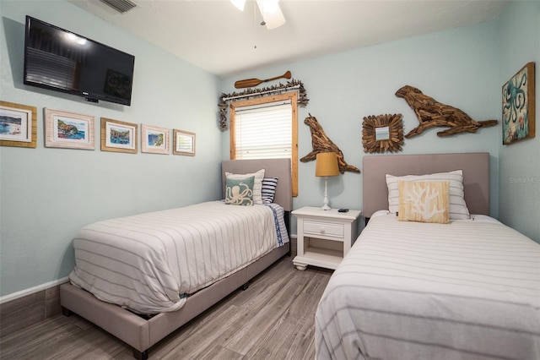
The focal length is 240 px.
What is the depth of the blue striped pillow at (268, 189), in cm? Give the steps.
Opposite edges: (269, 177), (268, 204)
True span ≈ 34.7 cm
Span in pixels = √((269 − 268)² + (204 − 177)²) = 27 px
Distance = focal length × true span ÷ span in pixels = 240 × 34.7 ÷ 27 = 308.4 cm
